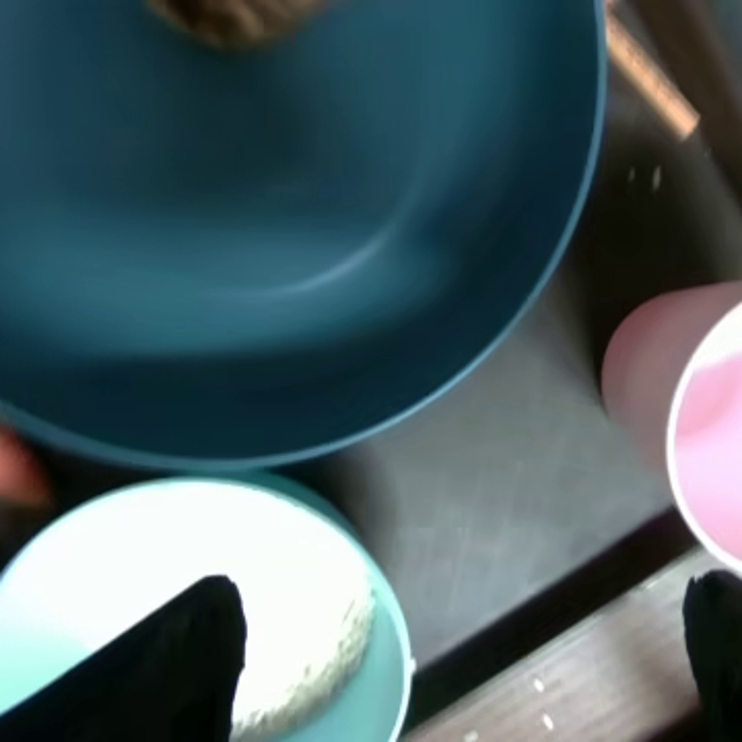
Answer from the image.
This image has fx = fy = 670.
remaining stroke from fingertips to the blue plate seen at (207, 246): 0.14 m
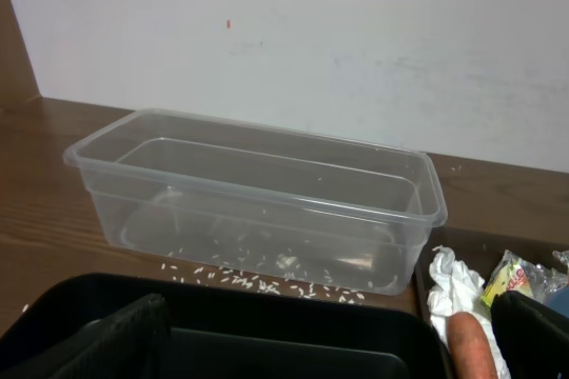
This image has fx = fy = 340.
remaining stroke from fingertips to the carrot seen at (467, 338): 0.11 m
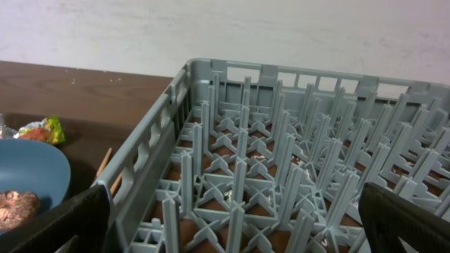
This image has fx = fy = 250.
remaining stroke from fingertips to the blue plate seen at (32, 165): 0.16 m
